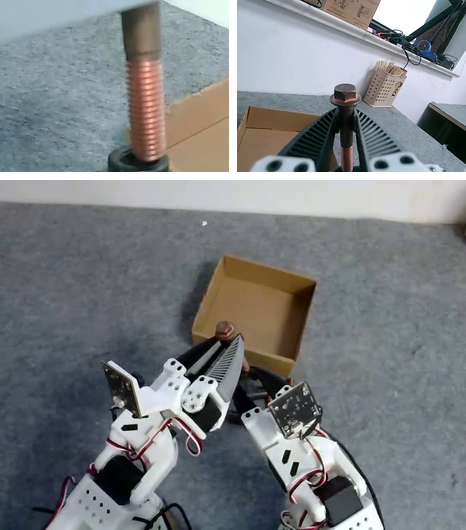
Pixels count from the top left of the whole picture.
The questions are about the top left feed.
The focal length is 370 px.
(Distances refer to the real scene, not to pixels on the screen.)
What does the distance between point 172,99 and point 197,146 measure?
0.230ft

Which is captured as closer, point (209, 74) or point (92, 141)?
point (92, 141)

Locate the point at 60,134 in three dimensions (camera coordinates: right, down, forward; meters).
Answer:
(-0.045, 0.042, 0.323)

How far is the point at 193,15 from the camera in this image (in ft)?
1.709

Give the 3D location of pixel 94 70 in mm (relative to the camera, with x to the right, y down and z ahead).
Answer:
(-20, -17, 403)

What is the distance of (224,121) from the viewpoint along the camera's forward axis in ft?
1.126

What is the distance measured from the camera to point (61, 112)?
0.346 meters

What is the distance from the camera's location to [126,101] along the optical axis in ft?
1.194

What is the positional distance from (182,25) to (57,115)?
9.25 inches

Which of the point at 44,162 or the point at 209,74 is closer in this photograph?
the point at 44,162

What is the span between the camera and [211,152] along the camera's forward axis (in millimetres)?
311

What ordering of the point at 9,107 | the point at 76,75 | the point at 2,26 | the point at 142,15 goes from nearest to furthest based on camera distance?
the point at 2,26 < the point at 142,15 < the point at 9,107 < the point at 76,75

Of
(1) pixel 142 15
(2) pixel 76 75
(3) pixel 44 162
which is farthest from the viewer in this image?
(2) pixel 76 75

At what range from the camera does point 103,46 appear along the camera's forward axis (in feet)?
1.456

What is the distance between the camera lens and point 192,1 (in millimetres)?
514

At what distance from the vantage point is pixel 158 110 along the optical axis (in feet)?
0.326

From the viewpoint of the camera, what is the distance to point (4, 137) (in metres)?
0.317

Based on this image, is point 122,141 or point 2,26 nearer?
point 2,26

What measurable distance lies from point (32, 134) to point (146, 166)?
0.234 m

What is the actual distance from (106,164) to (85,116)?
0.196 feet

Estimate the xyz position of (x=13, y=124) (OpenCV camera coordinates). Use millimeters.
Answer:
(-85, 34, 330)

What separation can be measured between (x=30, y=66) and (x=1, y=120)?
0.083 m
